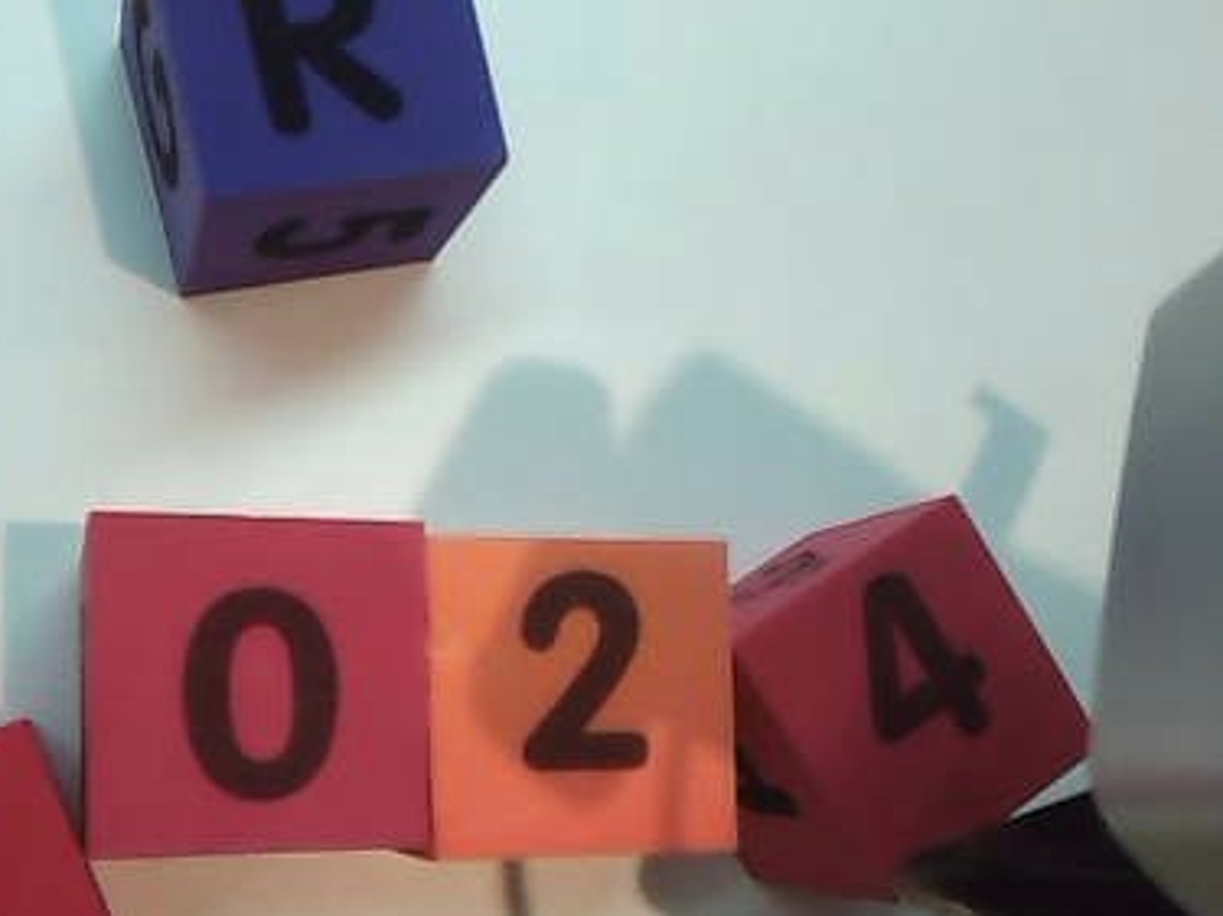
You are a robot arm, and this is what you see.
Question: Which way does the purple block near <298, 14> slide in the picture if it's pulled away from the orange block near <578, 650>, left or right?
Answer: left

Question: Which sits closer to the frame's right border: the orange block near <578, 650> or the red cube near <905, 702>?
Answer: the red cube

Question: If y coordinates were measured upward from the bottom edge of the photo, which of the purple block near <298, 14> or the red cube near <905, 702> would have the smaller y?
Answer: the red cube

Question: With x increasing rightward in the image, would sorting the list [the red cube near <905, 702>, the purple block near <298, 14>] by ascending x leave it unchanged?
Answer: no

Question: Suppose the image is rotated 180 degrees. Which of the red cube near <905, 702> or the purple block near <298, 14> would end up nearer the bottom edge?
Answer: the purple block

